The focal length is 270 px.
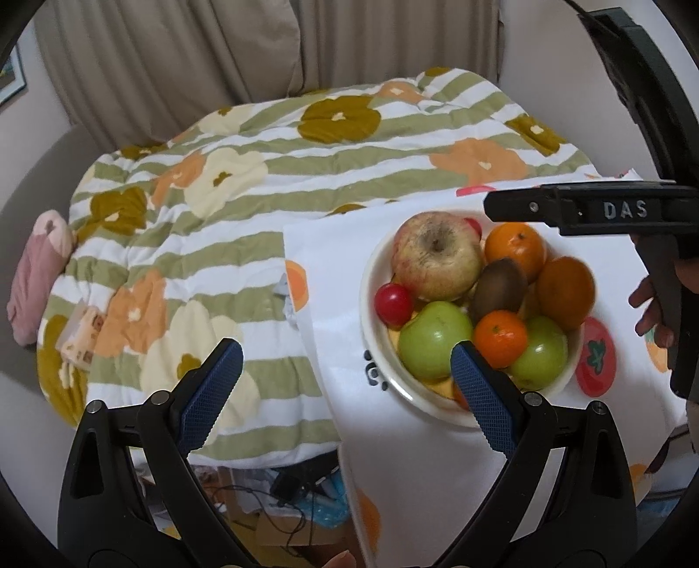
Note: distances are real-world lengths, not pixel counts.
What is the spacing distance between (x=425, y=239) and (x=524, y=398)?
0.437 feet

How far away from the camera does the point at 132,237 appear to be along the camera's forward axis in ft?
1.890

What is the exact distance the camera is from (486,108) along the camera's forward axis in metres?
0.788

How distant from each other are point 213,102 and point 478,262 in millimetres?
1191

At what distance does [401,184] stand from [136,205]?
0.782m

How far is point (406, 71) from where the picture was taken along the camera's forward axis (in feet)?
3.321

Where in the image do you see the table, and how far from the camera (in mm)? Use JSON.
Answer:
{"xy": [428, 472], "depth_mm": 147}

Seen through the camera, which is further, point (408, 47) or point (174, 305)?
point (408, 47)

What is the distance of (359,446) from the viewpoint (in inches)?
6.41

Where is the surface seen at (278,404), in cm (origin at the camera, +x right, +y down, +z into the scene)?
(-11.9, 23.6, 41.1)

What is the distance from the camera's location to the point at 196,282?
20.10 inches

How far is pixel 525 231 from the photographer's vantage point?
190 mm

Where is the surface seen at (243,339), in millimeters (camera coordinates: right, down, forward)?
(-181, 126, 433)

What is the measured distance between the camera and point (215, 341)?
432 millimetres

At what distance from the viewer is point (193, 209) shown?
2.037ft

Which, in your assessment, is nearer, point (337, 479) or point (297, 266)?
point (297, 266)

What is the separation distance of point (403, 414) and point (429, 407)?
0.035 metres

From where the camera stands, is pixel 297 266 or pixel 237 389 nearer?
pixel 297 266
